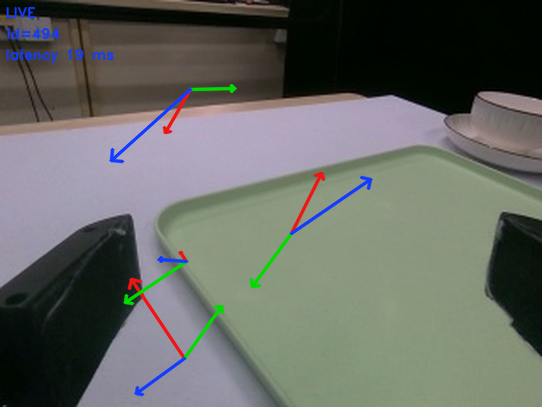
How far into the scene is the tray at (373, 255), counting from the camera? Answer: Around 278 millimetres.
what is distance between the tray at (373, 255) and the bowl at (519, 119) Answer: I'd say 319 millimetres.
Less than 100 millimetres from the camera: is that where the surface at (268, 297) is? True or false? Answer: False
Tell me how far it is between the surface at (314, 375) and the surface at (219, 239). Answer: It's about 123 millimetres.
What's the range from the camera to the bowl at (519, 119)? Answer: Depth: 448 millimetres.
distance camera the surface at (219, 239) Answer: Close to 275 millimetres.
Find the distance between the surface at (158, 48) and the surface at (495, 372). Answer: Around 1570 millimetres.
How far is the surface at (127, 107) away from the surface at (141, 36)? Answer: 284 millimetres
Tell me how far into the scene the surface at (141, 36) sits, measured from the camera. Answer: The depth is 1418 millimetres.
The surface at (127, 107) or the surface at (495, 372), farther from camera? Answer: The surface at (127, 107) is further.
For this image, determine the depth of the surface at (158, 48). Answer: Looks like 1474 millimetres.
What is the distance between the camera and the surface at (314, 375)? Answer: Depth: 187 millimetres.
